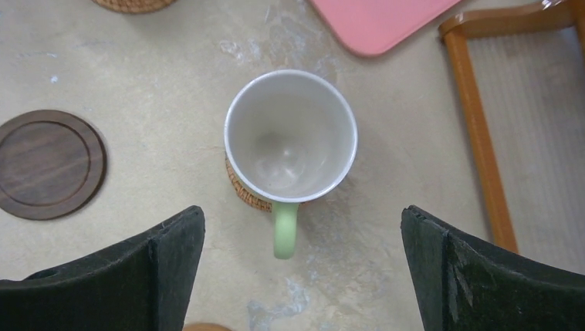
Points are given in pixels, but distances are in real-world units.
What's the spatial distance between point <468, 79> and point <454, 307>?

Approx. 30 cm.

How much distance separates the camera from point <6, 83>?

Approx. 29 cm.

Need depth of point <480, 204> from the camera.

Approx. 33 cm.

